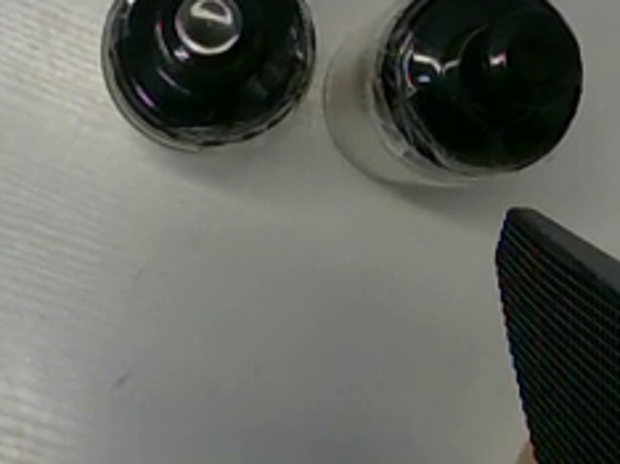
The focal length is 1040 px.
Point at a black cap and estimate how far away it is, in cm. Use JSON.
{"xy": [210, 33], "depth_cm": 26.7}
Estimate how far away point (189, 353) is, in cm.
38.0
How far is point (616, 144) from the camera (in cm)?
39.4
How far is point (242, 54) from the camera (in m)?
0.27
